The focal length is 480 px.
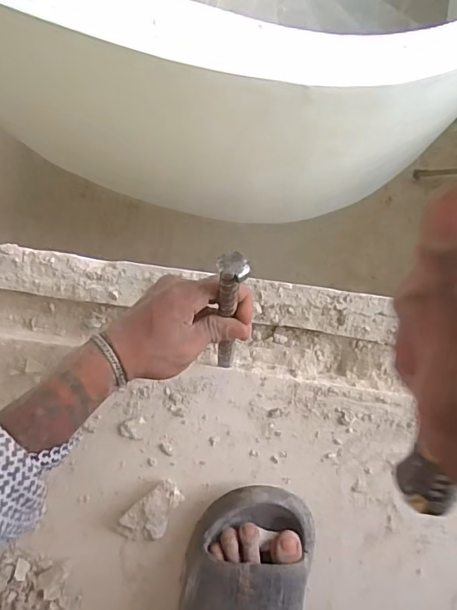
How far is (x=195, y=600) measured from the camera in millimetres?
454

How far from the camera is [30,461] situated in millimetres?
340

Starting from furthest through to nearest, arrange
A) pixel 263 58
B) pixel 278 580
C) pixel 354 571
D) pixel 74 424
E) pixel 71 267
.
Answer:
pixel 263 58, pixel 71 267, pixel 354 571, pixel 278 580, pixel 74 424

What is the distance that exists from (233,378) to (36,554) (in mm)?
277

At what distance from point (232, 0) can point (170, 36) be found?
146.8 centimetres

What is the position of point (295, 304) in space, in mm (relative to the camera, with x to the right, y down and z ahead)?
(76, -1, 552)

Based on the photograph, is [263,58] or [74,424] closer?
[74,424]

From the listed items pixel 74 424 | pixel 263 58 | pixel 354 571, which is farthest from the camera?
pixel 263 58

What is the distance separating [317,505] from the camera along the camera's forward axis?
0.50 meters

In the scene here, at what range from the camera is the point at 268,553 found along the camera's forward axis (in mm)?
472

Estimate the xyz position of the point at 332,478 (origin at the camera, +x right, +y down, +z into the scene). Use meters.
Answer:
(0.108, 0.181, 0.503)

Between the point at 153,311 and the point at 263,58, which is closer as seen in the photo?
the point at 153,311

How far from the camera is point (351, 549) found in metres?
0.50

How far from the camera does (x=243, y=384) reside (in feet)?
1.68

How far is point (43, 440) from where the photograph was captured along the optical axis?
356 mm

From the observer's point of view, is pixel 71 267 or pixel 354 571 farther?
pixel 71 267

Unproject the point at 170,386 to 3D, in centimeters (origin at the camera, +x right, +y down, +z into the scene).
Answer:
(-6.2, 8.7, 51.3)

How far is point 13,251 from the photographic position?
21.80 inches

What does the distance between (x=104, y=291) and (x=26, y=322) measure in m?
0.11

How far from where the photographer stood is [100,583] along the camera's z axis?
0.51 meters

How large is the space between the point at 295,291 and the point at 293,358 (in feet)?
0.26

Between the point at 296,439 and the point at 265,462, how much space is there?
0.135 ft

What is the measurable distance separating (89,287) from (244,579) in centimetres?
34.3
